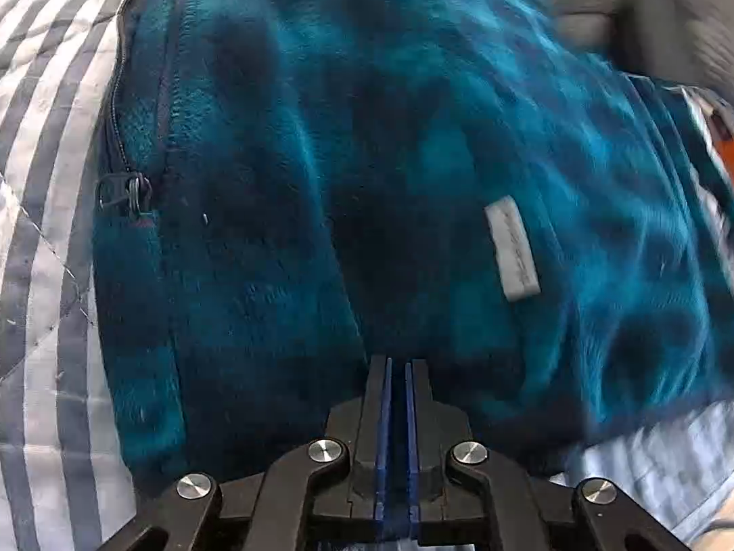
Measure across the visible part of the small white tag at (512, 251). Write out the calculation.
True size ≈ 3.4 cm
Edge pixels: (500, 199), (523, 298)
Size in the image = √((523 − 500)² + (298 − 199)²) = 102 px
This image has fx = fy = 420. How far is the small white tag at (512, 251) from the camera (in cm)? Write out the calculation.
Depth = focal length × true size ÷ size in the image = 420 × 3.4 ÷ 102 = 14.0 cm
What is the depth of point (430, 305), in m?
0.13
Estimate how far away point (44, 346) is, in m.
0.09
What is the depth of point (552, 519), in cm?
6.5
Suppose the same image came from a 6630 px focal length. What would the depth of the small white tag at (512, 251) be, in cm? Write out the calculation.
Depth = focal length × true size ÷ size in the image = 6630 × 3.4 ÷ 102 = 221.0 cm
